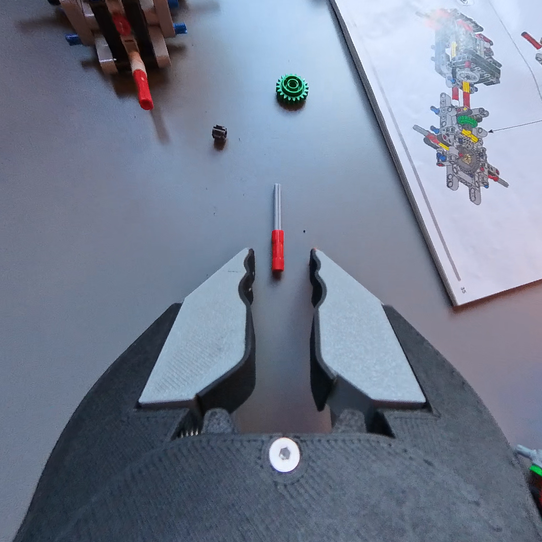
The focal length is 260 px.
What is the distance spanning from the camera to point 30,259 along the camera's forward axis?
0.150m

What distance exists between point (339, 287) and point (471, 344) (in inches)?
4.32

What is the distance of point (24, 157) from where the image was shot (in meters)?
0.163

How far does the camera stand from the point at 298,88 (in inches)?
6.91

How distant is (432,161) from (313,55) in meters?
0.114

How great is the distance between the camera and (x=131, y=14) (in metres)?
0.153

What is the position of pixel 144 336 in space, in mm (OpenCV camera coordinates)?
(-39, 20, 82)

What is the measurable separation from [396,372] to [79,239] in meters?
0.172

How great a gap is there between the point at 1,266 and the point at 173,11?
201 millimetres

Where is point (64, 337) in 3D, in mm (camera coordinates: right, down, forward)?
(-109, 35, 142)

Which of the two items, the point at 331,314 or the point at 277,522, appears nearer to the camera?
the point at 277,522

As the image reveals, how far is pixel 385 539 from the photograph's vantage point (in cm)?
3.8

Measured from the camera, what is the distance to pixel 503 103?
0.182 m

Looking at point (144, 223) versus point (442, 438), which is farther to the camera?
point (144, 223)

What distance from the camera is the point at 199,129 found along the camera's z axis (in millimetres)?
172

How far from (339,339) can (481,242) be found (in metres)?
0.145

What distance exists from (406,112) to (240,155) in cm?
11.8

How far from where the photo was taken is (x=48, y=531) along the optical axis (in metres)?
0.044

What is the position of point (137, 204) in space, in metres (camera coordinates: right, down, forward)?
(-0.079, -0.040, 0.160)

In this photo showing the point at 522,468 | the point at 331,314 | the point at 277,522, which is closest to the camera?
the point at 277,522

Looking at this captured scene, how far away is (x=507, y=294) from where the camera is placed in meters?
0.155

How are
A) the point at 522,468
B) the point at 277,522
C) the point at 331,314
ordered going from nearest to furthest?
the point at 277,522, the point at 331,314, the point at 522,468

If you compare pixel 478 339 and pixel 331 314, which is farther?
pixel 478 339
